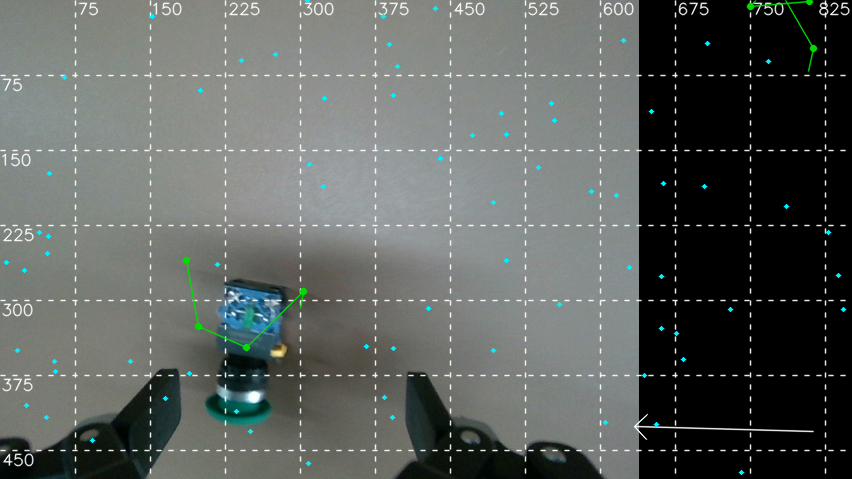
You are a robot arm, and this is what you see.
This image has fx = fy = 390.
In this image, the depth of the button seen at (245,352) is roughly 21 cm.
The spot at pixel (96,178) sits 25 cm from the camera.
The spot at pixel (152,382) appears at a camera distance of 14 cm.
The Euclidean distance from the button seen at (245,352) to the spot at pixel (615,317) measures 22 cm.
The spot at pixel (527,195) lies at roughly 23 cm from the camera.
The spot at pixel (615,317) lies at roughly 23 cm from the camera.
